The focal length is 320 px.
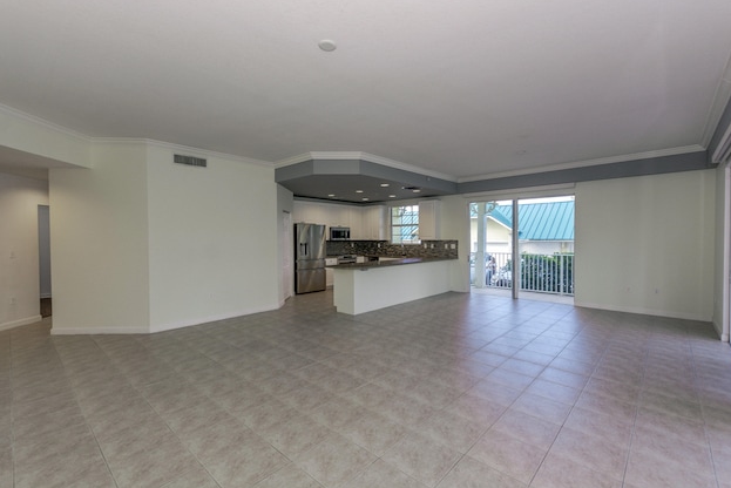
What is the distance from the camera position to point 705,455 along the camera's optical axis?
2.00 m

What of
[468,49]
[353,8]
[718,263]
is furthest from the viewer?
[718,263]

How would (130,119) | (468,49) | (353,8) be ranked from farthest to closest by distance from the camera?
(130,119) > (468,49) > (353,8)

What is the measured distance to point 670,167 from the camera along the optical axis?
515 cm

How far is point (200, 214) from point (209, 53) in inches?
124

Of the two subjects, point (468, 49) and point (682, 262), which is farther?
point (682, 262)

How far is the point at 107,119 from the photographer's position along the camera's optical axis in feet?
12.3

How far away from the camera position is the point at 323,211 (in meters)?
8.68

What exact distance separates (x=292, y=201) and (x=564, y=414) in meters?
6.35

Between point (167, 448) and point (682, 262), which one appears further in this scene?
point (682, 262)

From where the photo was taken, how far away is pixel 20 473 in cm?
188

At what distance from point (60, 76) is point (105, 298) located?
3057 millimetres

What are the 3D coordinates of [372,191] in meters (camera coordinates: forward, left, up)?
(7.21, -0.16, 1.16)

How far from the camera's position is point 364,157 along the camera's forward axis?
5.19 metres

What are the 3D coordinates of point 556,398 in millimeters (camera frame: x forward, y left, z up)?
(2708, -1602, -1292)

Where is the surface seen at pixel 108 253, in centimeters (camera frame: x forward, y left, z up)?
(458, 363, -14)

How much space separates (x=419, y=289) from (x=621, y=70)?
512 centimetres

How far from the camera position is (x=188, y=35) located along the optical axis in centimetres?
223

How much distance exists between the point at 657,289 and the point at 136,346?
786 cm

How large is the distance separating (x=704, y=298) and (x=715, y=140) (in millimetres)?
2480

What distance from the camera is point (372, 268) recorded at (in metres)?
5.88

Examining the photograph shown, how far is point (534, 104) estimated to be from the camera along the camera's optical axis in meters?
3.37

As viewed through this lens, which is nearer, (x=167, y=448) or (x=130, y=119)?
(x=167, y=448)
